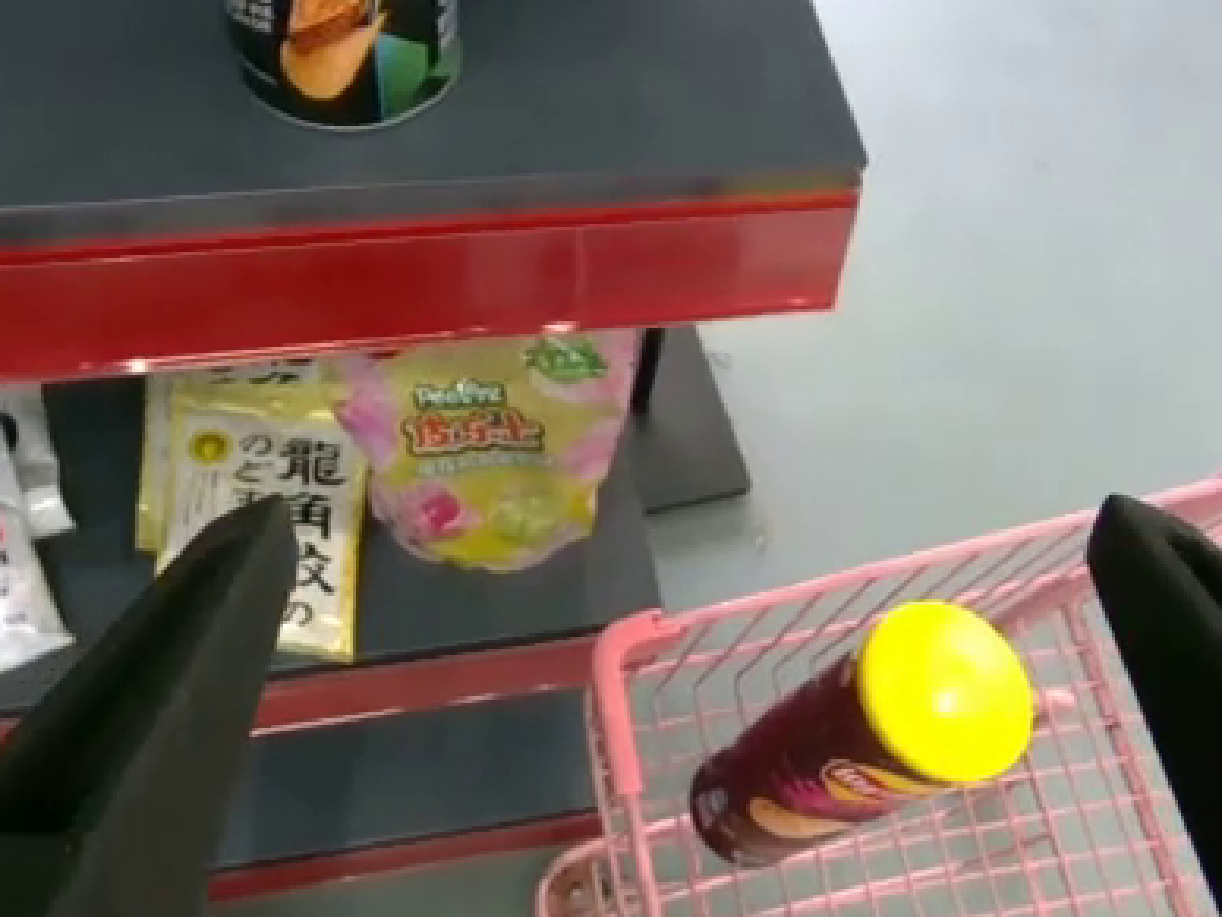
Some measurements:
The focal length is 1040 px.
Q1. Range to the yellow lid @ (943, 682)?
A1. 0.374 m.

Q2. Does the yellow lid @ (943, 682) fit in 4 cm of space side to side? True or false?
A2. False.

